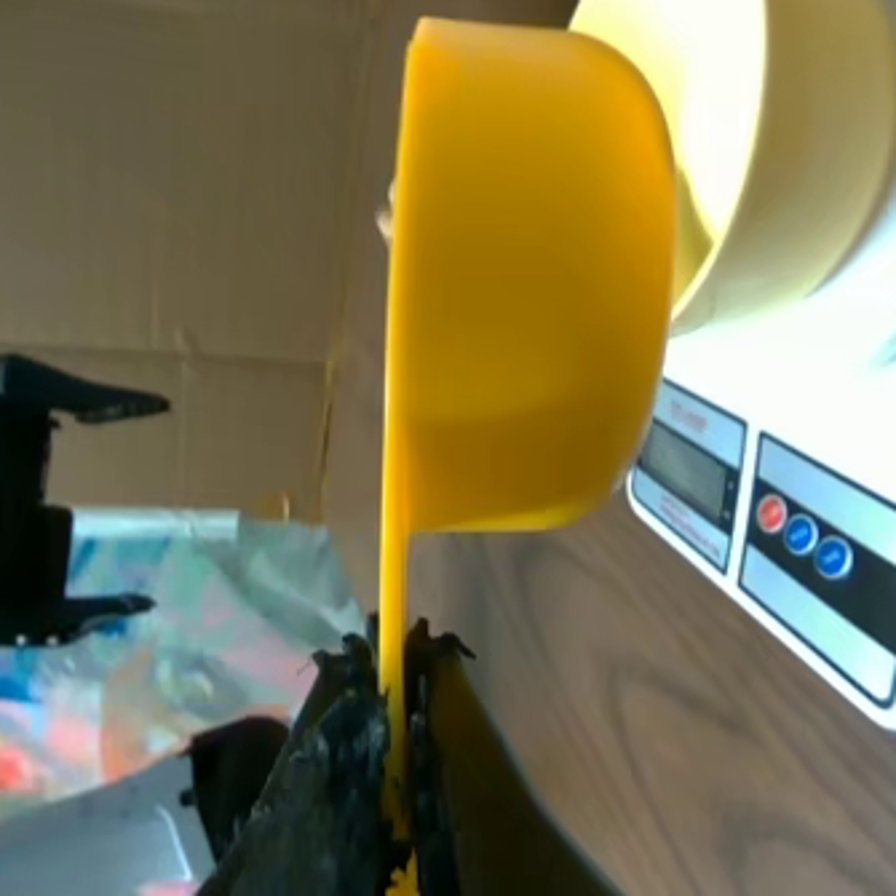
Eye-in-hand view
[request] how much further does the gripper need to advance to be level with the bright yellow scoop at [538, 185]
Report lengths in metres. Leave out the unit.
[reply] 0.018
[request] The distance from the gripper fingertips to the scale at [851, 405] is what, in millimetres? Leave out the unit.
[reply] 194
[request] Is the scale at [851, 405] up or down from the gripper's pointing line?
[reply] down
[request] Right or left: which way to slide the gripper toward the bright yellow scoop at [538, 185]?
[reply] right
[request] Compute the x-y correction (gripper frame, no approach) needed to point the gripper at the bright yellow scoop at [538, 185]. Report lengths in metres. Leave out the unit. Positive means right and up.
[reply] [0.018, 0.055]
